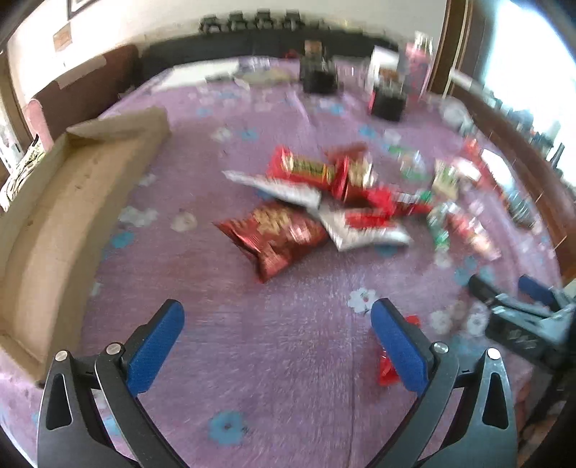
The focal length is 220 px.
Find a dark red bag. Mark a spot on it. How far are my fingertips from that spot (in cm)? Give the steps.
Where the fingertips would meet: pixel (277, 294), depth ≈ 13.1 cm
Dark red bag: pixel (275, 237), depth ≈ 13.1 cm
Ahead = object depth - fingertip depth = 13.1 - 13.1 = 0.0 cm
Right of the fingertips ≈ -0.1 cm
Down from the fingertips ≈ -3.4 cm
Straight-line distance = sqrt(ahead^2 + right^2 + down^2) = sqrt(0.0^2 + (-0.1)^2 + (-3.4)^2) = 3.4 cm
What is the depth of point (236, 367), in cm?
10.6
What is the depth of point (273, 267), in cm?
12.5
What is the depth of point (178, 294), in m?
0.128
